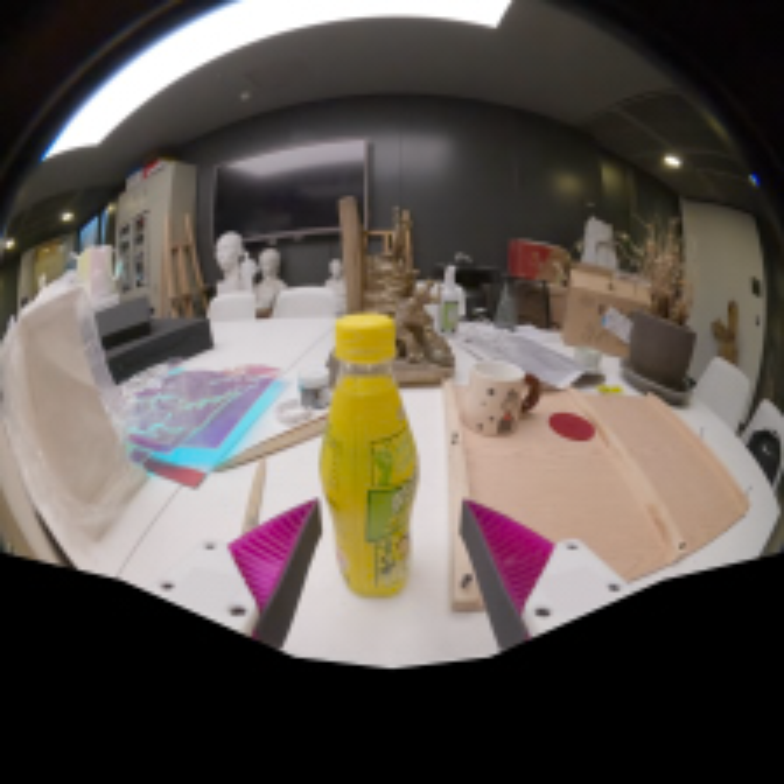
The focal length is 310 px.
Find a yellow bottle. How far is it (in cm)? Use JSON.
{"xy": [369, 449], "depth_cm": 15.7}
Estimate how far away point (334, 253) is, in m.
2.405
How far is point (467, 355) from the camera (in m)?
0.811
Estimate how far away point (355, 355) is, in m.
0.146
